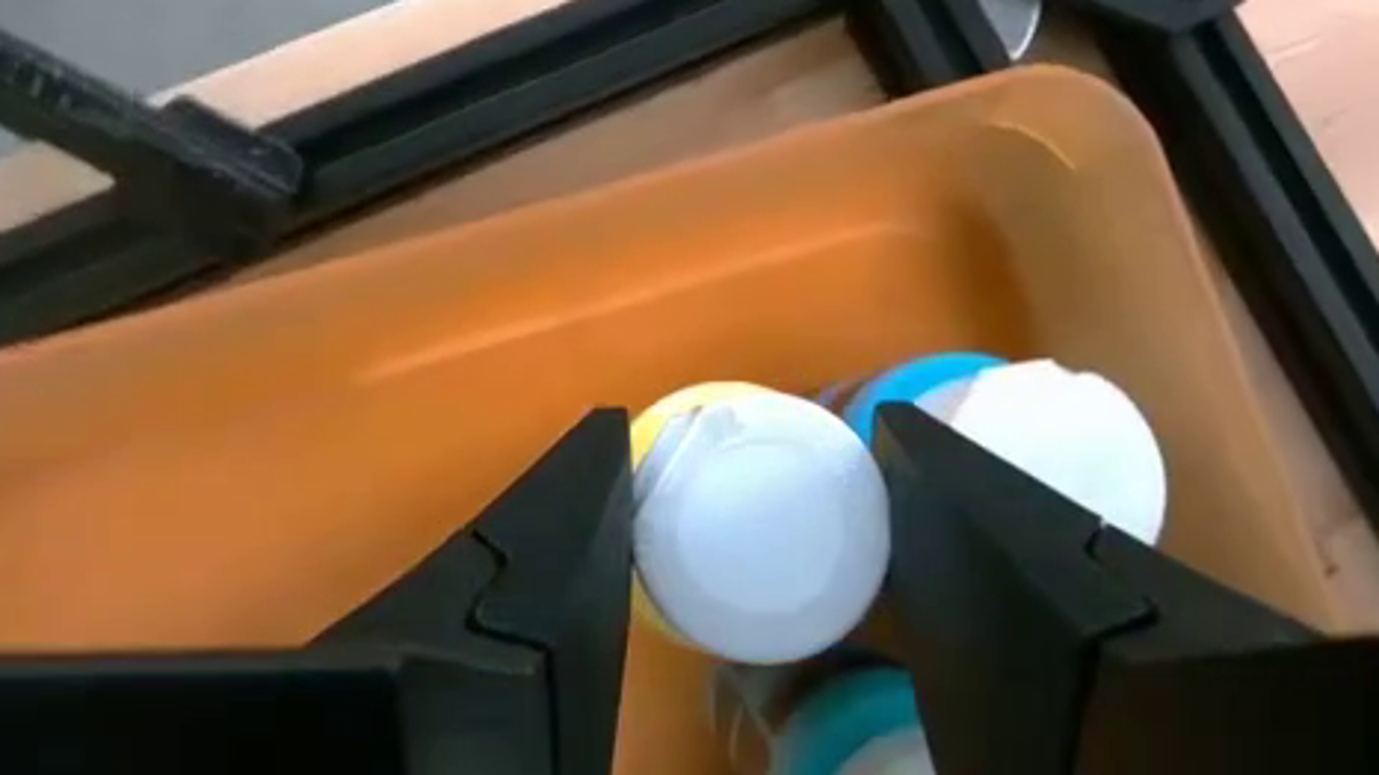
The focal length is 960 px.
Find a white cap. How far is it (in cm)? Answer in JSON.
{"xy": [762, 507], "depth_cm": 9.6}
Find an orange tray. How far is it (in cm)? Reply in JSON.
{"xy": [158, 480], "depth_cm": 18.8}
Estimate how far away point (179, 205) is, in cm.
17.1
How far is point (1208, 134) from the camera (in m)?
0.21
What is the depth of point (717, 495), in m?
0.10
